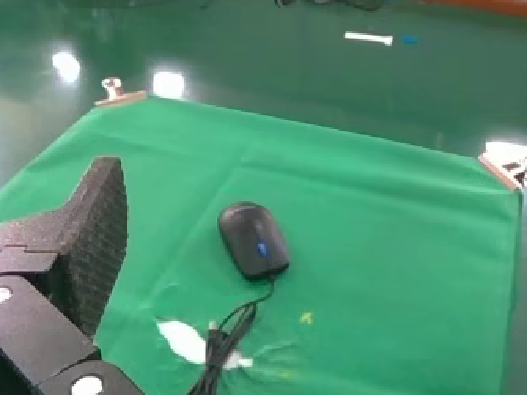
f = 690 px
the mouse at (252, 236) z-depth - 30 inches
